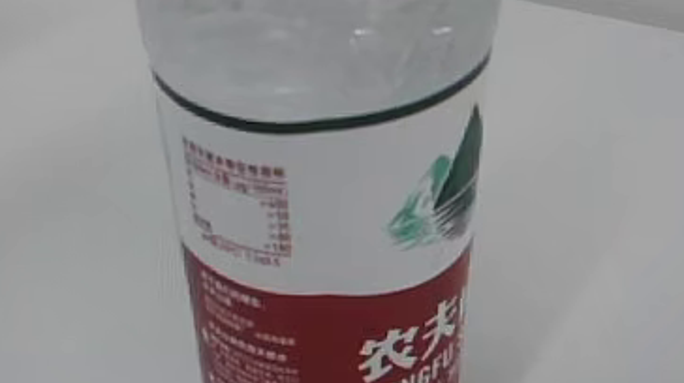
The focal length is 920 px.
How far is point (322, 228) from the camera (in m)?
0.16
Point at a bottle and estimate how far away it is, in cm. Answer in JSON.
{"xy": [324, 233], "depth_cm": 16.0}
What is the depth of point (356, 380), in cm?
18.3
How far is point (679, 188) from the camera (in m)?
0.34
